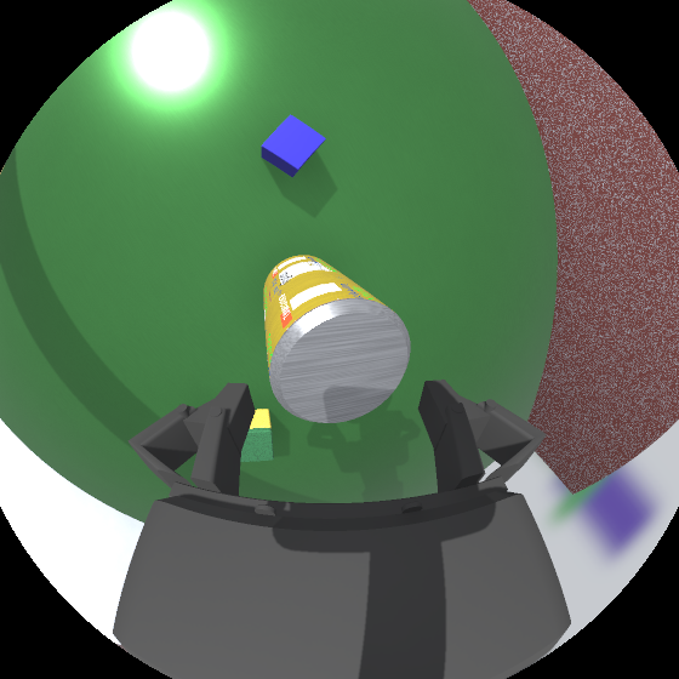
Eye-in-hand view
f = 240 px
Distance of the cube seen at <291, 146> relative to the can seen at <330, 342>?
13.3 centimeters
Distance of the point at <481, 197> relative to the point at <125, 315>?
39.3 centimeters
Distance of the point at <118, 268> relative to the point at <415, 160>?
28.4 centimeters
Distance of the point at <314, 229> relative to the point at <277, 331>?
12.1 centimeters
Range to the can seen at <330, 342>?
8.8 centimeters
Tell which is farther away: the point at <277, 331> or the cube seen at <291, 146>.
the cube seen at <291, 146>
